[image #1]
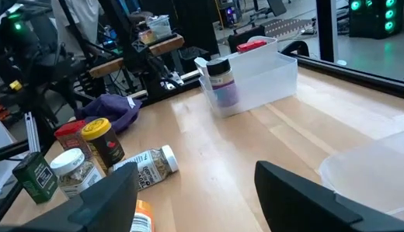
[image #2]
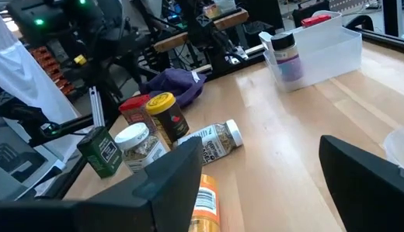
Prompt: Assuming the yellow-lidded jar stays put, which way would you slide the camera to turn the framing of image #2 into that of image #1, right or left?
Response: right

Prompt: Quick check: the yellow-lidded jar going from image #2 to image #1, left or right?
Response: left

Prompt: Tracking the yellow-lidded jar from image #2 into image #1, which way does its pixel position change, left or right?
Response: left

